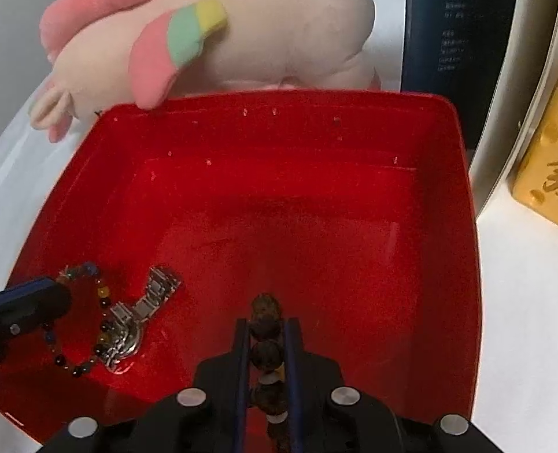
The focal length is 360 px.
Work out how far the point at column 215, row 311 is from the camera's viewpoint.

212 mm

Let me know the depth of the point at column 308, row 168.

256 mm

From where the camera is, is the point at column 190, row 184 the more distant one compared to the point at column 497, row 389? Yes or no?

yes

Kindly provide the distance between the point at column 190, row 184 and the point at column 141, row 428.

229 mm

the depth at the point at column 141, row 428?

63 mm

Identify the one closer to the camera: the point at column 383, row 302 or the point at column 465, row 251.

the point at column 465, row 251

